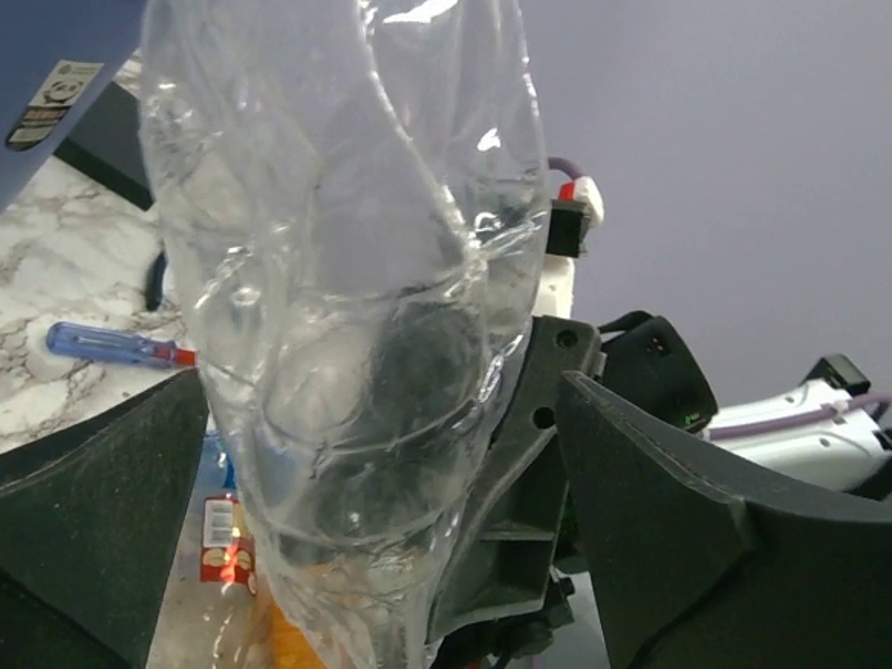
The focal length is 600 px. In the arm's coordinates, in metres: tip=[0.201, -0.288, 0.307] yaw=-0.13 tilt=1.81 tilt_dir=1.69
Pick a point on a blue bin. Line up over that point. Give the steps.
Blue bin: pixel (26, 19)
Spot straight below the gripper: below the image
Gap right in the image ~ -0.163 m
Gap up in the image ~ 0.166 m
Image right, in the arm's axes = (cos(yaw), sin(yaw)) = (cos(-0.13), sin(-0.13)) = (0.992, -0.130)
Image up, in the arm's axes = (-sin(yaw), cos(yaw)) = (0.130, 0.992)
Move = gap right * image right + gap up * image up = -0.163 * (0.992, -0.130) + 0.166 * (0.130, 0.992) = (-0.140, 0.186) m
Target = tip + move = (0.201, -0.288) + (-0.140, 0.186) = (0.061, -0.102) m
Distance to move = sqrt((-0.140)**2 + 0.186**2) = 0.233 m
Lined up before the move (within 0.02 m)? 0.233 >= 0.02, so no
